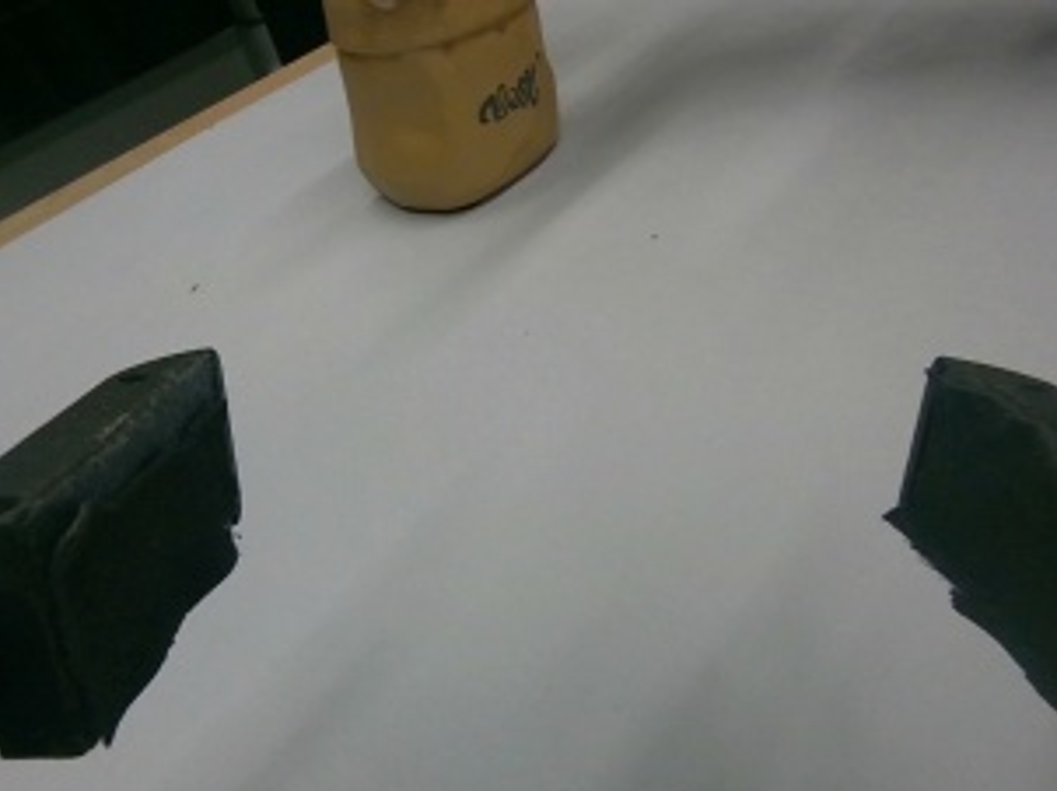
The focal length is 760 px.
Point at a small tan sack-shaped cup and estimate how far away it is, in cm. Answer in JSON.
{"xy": [446, 68], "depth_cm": 25.8}
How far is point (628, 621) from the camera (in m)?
0.154
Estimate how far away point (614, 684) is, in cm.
14.5
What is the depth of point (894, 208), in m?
0.237
